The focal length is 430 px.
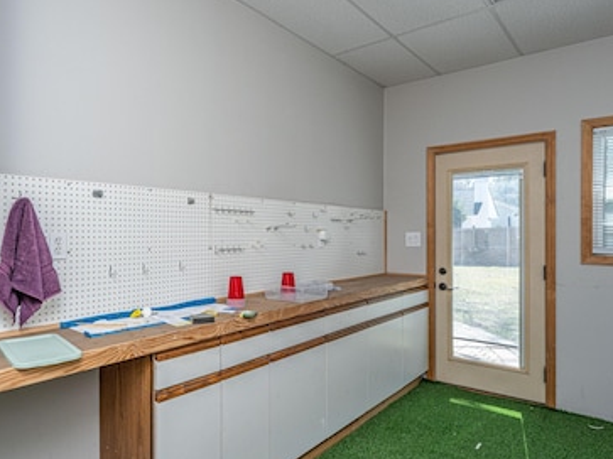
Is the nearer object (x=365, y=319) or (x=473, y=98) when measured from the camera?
(x=365, y=319)

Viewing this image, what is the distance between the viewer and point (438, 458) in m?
2.63

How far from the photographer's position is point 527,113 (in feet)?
12.4

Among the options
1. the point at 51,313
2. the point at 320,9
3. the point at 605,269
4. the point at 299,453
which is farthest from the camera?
the point at 605,269

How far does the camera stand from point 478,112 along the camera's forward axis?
13.0 ft

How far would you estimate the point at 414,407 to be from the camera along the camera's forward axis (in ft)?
11.2

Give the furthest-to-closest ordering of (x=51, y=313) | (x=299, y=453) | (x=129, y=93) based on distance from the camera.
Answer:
1. (x=299, y=453)
2. (x=129, y=93)
3. (x=51, y=313)

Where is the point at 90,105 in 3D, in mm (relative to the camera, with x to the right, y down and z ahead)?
(-973, -553, 1807)

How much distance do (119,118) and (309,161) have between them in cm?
164

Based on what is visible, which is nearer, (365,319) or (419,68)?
(365,319)

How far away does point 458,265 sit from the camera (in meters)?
4.02

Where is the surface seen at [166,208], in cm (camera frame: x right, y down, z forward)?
(-73, -11, 212)

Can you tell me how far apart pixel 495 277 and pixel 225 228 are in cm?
249

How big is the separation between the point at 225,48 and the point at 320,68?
1.07 meters

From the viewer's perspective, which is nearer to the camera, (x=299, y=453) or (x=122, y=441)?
(x=122, y=441)

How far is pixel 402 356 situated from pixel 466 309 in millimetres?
820

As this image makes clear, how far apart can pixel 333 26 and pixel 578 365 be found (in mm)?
3094

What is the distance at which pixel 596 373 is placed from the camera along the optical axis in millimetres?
3493

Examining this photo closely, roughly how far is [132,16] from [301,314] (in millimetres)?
1731

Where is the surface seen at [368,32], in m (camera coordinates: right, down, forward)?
(0.41, -1.40, 3.22)

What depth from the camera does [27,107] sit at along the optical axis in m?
1.58

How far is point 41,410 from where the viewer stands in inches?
61.8

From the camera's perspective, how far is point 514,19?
125 inches
